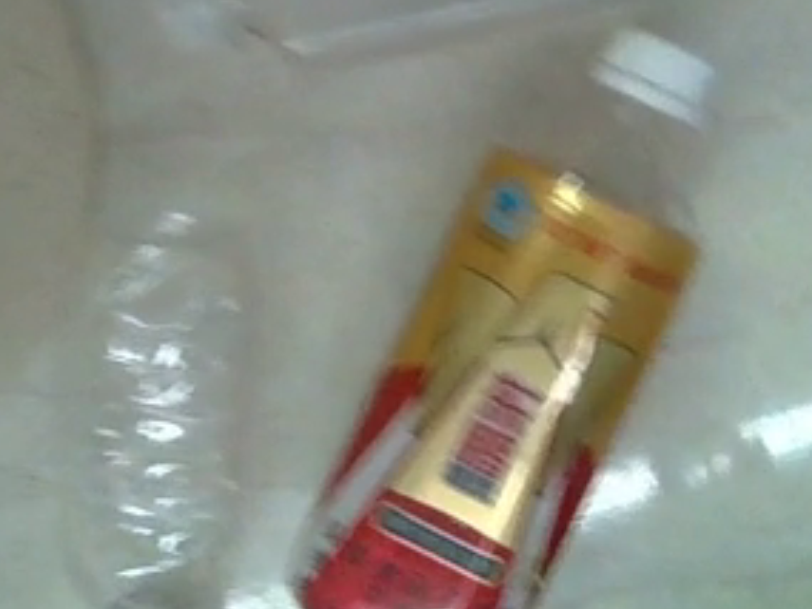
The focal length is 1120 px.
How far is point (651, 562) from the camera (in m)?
0.353
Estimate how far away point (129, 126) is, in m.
0.355
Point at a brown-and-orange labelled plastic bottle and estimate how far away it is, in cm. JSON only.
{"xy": [451, 496], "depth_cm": 28.9}
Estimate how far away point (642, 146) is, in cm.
33.7
